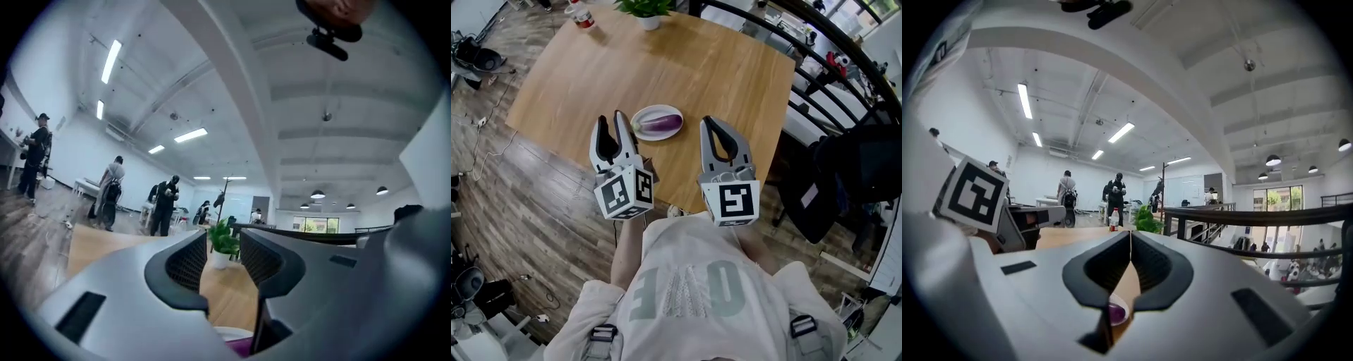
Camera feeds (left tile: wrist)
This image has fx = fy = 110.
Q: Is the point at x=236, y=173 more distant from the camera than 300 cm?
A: yes
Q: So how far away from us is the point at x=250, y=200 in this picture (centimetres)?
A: approximately 548.1 cm
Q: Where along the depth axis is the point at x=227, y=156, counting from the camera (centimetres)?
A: approximately 493.3 cm
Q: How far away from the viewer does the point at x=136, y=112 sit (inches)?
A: approximately 110.0 in
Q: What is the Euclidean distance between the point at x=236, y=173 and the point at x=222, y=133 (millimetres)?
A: approximately 2963 mm
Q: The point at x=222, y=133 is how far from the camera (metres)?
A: approximately 3.625 m
